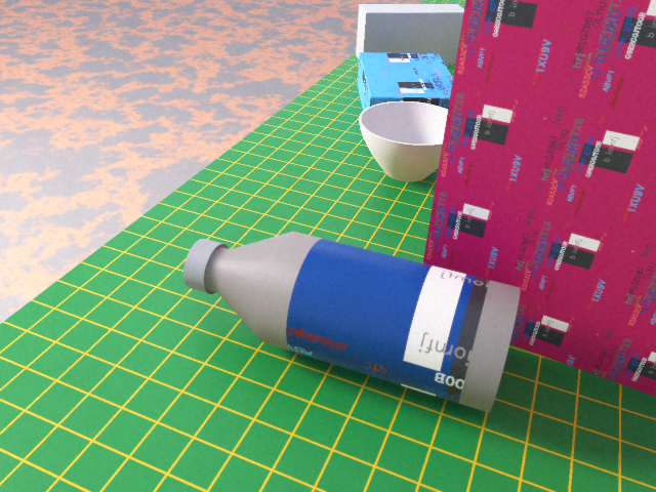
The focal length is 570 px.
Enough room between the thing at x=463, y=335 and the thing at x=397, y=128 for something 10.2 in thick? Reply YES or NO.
NO
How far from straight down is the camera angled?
~54°
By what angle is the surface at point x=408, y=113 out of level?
~70°
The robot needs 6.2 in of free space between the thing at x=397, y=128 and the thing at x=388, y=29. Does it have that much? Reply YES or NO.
YES
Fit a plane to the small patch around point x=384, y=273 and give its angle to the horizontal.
~8°
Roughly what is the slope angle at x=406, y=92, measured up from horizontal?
~1°
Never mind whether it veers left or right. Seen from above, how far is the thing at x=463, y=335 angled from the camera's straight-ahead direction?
~70°
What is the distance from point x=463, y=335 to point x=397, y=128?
~11.6 in
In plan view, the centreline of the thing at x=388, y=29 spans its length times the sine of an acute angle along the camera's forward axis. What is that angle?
~9°
